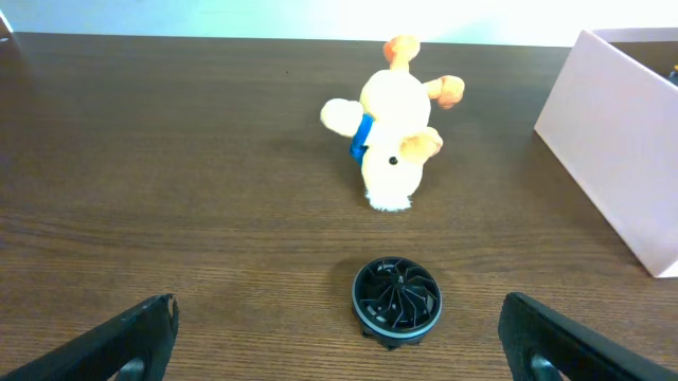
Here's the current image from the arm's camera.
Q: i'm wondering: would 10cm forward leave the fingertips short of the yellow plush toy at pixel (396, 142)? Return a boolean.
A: true
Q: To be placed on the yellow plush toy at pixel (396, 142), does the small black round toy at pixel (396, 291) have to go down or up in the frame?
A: up
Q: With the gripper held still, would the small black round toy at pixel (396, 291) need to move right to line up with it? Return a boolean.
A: false
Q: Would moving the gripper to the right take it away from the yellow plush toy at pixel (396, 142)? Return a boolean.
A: false
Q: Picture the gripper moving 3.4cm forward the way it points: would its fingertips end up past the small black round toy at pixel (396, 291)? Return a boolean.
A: false
